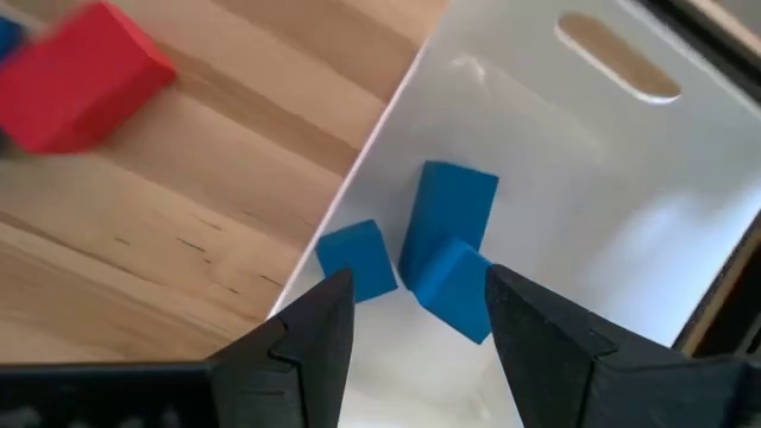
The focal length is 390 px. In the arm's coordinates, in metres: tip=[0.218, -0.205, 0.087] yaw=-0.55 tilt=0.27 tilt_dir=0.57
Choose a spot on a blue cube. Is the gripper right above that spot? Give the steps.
Blue cube: at (450, 291)
Spot straight below the gripper: (386, 228)
Offset right in the image ~ 0.024 m
Offset up in the image ~ -0.023 m
Image right, in the arm's axes = (cos(yaw), sin(yaw)) = (cos(-0.55), sin(-0.55)) = (0.853, -0.523)
Image up, in the arm's axes = (-sin(yaw), cos(yaw)) = (0.523, 0.853)
Move = offset right * image right + offset up * image up = 0.024 * (0.853, -0.523) + (-0.023) * (0.523, 0.853) = (0.008, -0.032) m
Goal = tip + move = (0.218, -0.205) + (0.008, -0.032) = (0.226, -0.237) m
Length of the move = sqrt(0.008**2 + (-0.032)**2) = 0.033 m
Lined up (within 0.02 m)? 0.033 >= 0.02, so no
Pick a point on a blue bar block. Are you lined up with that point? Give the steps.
Blue bar block: at (350, 249)
Spot straight below the gripper: (386, 228)
Offset right in the image ~ -0.019 m
Offset up in the image ~ -0.005 m
Image right, in the arm's axes = (cos(yaw), sin(yaw)) = (cos(-0.55), sin(-0.55)) = (0.853, -0.523)
Image up, in the arm's axes = (-sin(yaw), cos(yaw)) = (0.523, 0.853)
Move = offset right * image right + offset up * image up = -0.019 * (0.853, -0.523) + (-0.005) * (0.523, 0.853) = (-0.019, 0.006) m
Goal = tip + move = (0.218, -0.205) + (-0.019, 0.006) = (0.199, -0.199) m
Length of the move = sqrt((-0.019)**2 + 0.006**2) = 0.01992 m
Lined up (within 0.02 m)? 0.01992 < 0.02, so yes
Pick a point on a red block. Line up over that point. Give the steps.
Red block: at (80, 79)
Spot straight below the gripper: (386, 228)
Offset right in the image ~ -0.125 m
Offset up in the image ~ 0.066 m
Image right, in the arm's axes = (cos(yaw), sin(yaw)) = (cos(-0.55), sin(-0.55)) = (0.853, -0.523)
Image up, in the arm's axes = (-sin(yaw), cos(yaw)) = (0.523, 0.853)
Move = offset right * image right + offset up * image up = -0.125 * (0.853, -0.523) + 0.066 * (0.523, 0.853) = (-0.072, 0.122) m
Goal = tip + move = (0.218, -0.205) + (-0.072, 0.122) = (0.146, -0.083) m
Length of the move = sqrt((-0.072)**2 + 0.122**2) = 0.142 m
Lined up already (within 0.02 m)? 0.142 >= 0.02, so no
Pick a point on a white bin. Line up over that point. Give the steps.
White bin: at (627, 203)
Spot straight below the gripper: (386, 228)
Offset right in the image ~ 0.133 m
Offset up in the image ~ 0.014 m
Image right, in the arm's axes = (cos(yaw), sin(yaw)) = (cos(-0.55), sin(-0.55)) = (0.853, -0.523)
Image up, in the arm's axes = (-sin(yaw), cos(yaw)) = (0.523, 0.853)
Move = offset right * image right + offset up * image up = 0.133 * (0.853, -0.523) + 0.014 * (0.523, 0.853) = (0.121, -0.058) m
Goal = tip + move = (0.218, -0.205) + (0.121, -0.058) = (0.339, -0.263) m
Length of the move = sqrt(0.121**2 + (-0.058)**2) = 0.134 m
Lined up already (within 0.02 m)? 0.134 >= 0.02, so no
